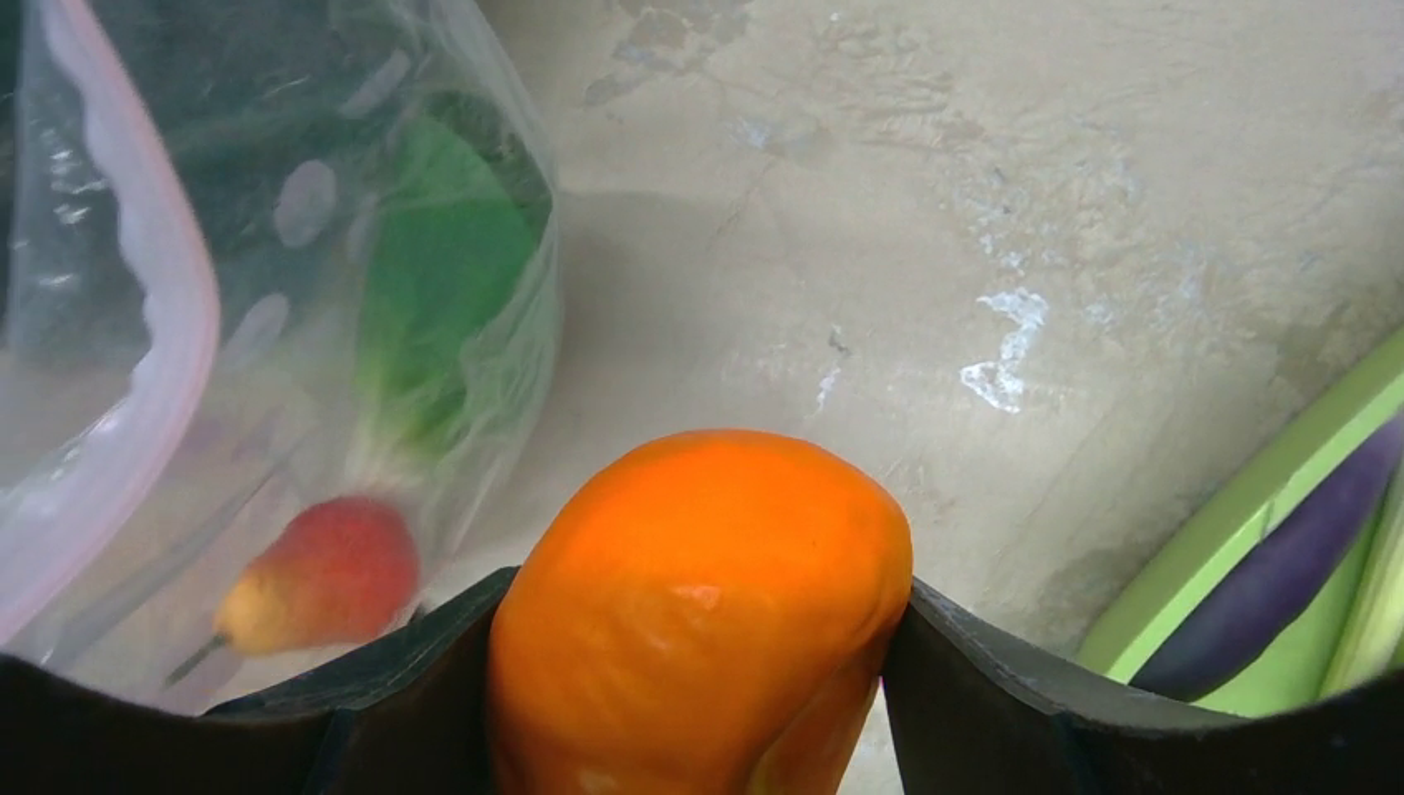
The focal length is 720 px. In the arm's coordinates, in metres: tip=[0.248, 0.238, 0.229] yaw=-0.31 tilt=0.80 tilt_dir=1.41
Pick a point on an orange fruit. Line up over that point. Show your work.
Orange fruit: at (704, 603)
Spot straight below the gripper: (703, 583)
Offset right in the image ≈ 0.008 m
Offset up in the image ≈ 0.007 m (measured parallel to the ground, though from here the point appears below the landing spot)
Image right, in the arm's axes = (cos(yaw), sin(yaw)) = (cos(-0.31), sin(-0.31)) = (0.952, -0.305)
Image up, in the arm's axes = (-sin(yaw), cos(yaw)) = (0.305, 0.952)
Move = offset right × image right + offset up × image up = 0.008 × (0.952, -0.305) + 0.007 × (0.305, 0.952) = (0.010, 0.004) m
New position = tip + move = (0.248, 0.238) + (0.010, 0.004) = (0.258, 0.242) m
Distance to move = √(0.010² + 0.004²) = 0.011 m
Lined up before the move (within 0.02 m)? 0.011 < 0.02, so yes
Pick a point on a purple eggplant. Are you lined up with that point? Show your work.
Purple eggplant: at (1260, 597)
Spot straight below the gripper: (703, 583)
Offset right in the image ≈ 0.208 m
Offset up in the image ≈ -0.036 m
Image right, in the arm's axes = (cos(yaw), sin(yaw)) = (cos(-0.31), sin(-0.31)) = (0.952, -0.305)
Image up, in the arm's axes = (-sin(yaw), cos(yaw)) = (0.305, 0.952)
Move = offset right × image right + offset up × image up = 0.208 × (0.952, -0.305) + (-0.036) × (0.305, 0.952) = (0.187, -0.098) m
New position = tip + move = (0.248, 0.238) + (0.187, -0.098) = (0.435, 0.140) m
Distance to move = √(0.187² + (-0.098)²) = 0.211 m
Lined up (within 0.02 m)? 0.211 ≥ 0.02, so no
